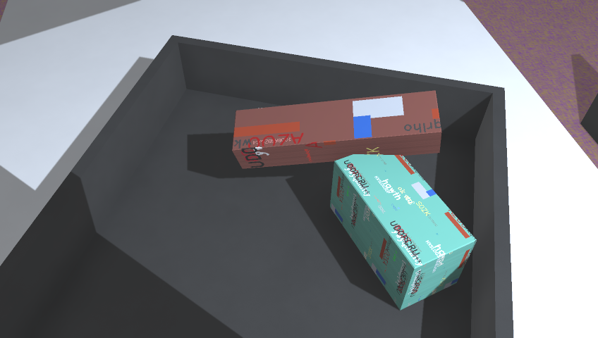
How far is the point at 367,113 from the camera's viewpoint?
0.49 metres

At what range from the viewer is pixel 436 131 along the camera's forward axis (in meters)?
0.46

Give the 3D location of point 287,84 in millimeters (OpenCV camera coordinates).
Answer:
(-14, -105, 630)

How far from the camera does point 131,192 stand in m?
0.56

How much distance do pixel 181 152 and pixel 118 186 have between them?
0.09 meters

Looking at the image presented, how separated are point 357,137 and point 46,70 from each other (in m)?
0.48

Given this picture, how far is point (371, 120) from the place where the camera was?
483 mm

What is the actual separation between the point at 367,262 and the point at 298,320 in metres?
0.09

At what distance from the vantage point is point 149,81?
0.57 metres

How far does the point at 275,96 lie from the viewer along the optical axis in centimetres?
65.0

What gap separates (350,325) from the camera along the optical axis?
1.500 feet

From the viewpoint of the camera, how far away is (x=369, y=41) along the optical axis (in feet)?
2.52

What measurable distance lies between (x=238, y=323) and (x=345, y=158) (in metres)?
0.18

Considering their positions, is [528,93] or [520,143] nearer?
[520,143]

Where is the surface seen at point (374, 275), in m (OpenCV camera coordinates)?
(0.072, 0.103, 0.492)

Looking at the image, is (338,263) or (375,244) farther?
(338,263)
